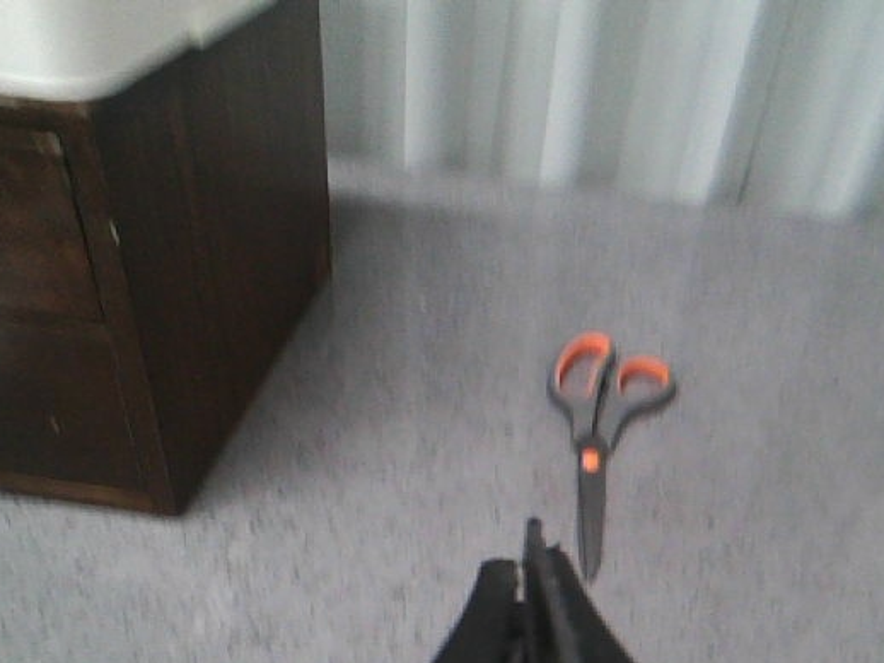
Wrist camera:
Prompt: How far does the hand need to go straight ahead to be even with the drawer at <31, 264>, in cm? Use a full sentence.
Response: The fingertips would come level with the drawer at <31, 264> after a forward move of 21.6 cm.

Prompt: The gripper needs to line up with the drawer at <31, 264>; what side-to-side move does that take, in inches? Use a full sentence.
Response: The off-center distance of the drawer at <31, 264> from the gripper centerline is 7.3 in to the left.

